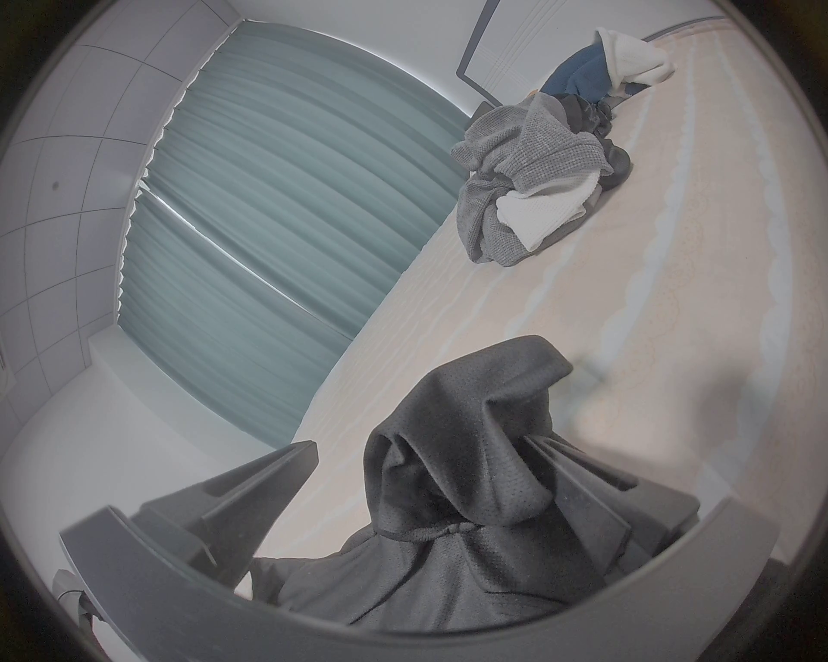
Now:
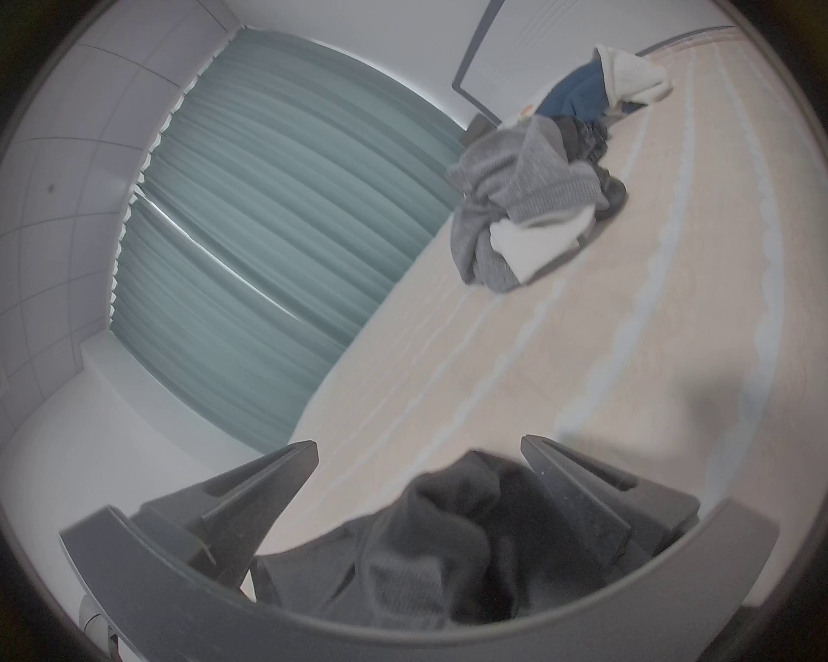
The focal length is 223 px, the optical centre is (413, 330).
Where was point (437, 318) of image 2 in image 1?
[444, 297]
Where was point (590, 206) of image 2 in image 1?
[595, 171]
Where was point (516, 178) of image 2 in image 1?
[521, 146]
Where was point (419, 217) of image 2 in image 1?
[426, 206]
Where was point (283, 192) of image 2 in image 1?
[289, 184]
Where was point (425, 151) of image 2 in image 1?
[431, 141]
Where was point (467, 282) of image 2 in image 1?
[474, 259]
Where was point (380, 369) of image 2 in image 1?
[387, 352]
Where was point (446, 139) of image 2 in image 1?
[452, 128]
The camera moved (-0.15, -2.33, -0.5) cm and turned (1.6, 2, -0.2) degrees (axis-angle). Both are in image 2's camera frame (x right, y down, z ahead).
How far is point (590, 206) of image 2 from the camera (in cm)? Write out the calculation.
Same point in image 1: (595, 171)
Lens distortion: too large to triangulate
Estimated depth ≈ 13.8 cm
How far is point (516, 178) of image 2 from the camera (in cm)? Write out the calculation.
Same point in image 1: (521, 146)
Lens distortion: too large to triangulate
Estimated depth ≈ 15.9 cm
